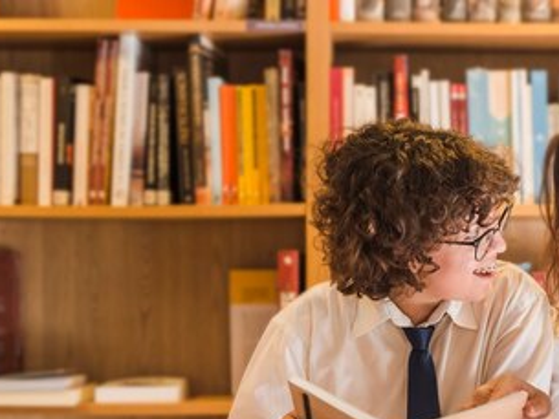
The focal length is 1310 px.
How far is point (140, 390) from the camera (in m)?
2.77
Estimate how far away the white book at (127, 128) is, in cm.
273.4
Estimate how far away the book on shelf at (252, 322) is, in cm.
287.7
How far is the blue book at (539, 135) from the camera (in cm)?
274.0
